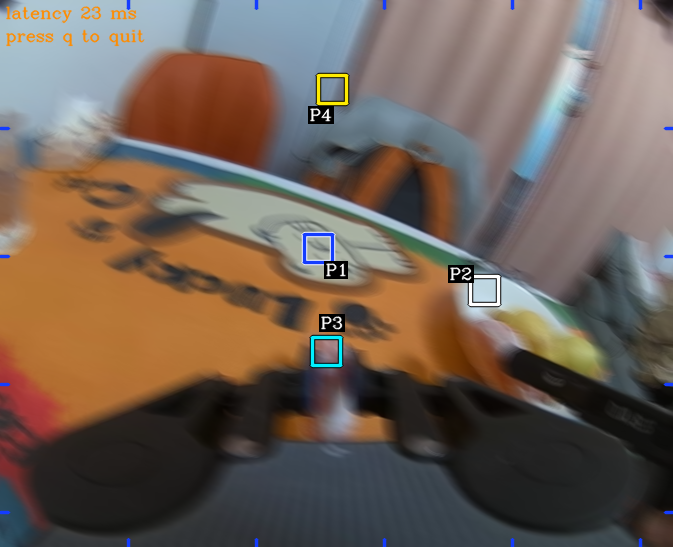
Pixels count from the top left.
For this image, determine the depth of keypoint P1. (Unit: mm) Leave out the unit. 346
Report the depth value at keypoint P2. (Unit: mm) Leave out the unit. 340
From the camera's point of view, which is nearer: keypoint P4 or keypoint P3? keypoint P3
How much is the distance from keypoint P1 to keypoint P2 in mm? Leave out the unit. 201
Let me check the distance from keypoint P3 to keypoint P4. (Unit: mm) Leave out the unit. 976
